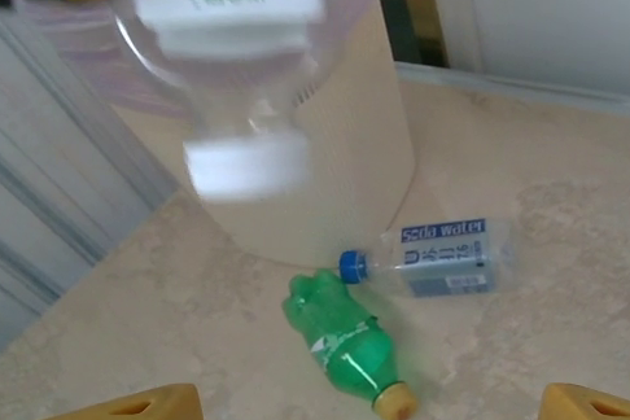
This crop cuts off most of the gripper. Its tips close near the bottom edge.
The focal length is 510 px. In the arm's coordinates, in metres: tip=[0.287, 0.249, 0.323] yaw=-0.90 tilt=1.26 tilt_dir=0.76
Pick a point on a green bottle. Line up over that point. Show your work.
Green bottle: at (350, 349)
Spot straight below the gripper: below the picture
Gap right in the picture ≈ -0.092 m
Gap up in the picture ≈ 0.171 m
Picture right, in the arm's axes = (cos(yaw), sin(yaw)) = (cos(-0.90), sin(-0.90)) = (0.622, -0.783)
Picture up, in the arm's axes = (-sin(yaw), cos(yaw)) = (0.783, 0.622)
Move = gap right · picture right + gap up · picture up = -0.092 · (0.622, -0.783) + 0.171 · (0.783, 0.622) = (0.077, 0.178) m
Goal = tip + move = (0.287, 0.249) + (0.077, 0.178) = (0.364, 0.427) m
Distance to move = √(0.077² + 0.178²) = 0.194 m
Already lined up (within 0.02 m)? 0.194 ≥ 0.02, so no
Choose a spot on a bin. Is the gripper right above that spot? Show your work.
Bin: at (350, 135)
Spot straight below the gripper: below the picture
Gap right in the picture ≈ -0.068 m
Gap up in the picture ≈ 0.327 m
Picture right, in the arm's axes = (cos(yaw), sin(yaw)) = (cos(-0.90), sin(-0.90)) = (0.622, -0.783)
Picture up, in the arm's axes = (-sin(yaw), cos(yaw)) = (0.783, 0.622)
Move = gap right · picture right + gap up · picture up = -0.068 · (0.622, -0.783) + 0.327 · (0.783, 0.622) = (0.214, 0.257) m
Goal = tip + move = (0.287, 0.249) + (0.214, 0.257) = (0.501, 0.506) m
Distance to move = √(0.214² + 0.257²) = 0.334 m
Lined up (within 0.02 m)? 0.334 ≥ 0.02, so no
